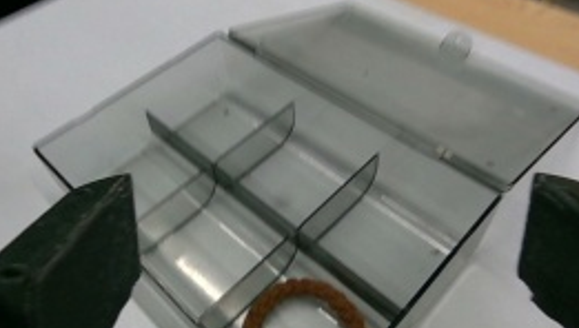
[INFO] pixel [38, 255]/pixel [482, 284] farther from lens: pixel [482, 284]
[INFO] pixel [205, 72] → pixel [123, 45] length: 4.3 inches
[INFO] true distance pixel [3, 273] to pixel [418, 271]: 7.4 inches
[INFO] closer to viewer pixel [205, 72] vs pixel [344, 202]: pixel [344, 202]
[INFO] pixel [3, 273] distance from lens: 2.6 inches
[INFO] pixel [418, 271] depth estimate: 8.8 inches
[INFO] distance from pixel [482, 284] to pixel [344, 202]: 2.9 inches
